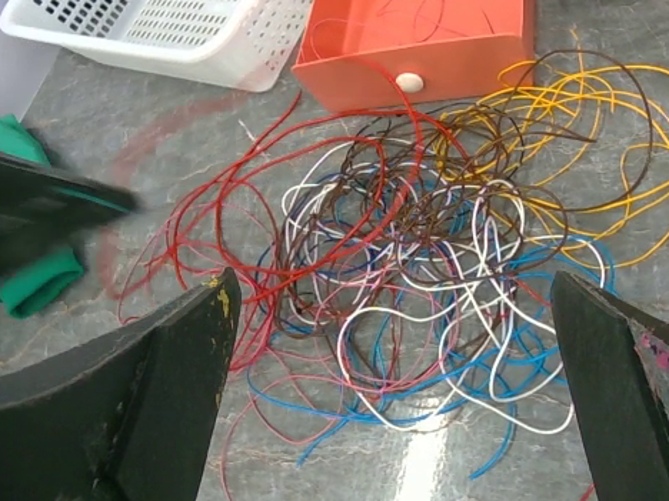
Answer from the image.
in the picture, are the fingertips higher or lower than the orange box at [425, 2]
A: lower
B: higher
A
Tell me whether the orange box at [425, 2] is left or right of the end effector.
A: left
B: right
B
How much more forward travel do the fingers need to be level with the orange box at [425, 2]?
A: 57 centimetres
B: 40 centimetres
B
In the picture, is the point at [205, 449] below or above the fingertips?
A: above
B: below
B
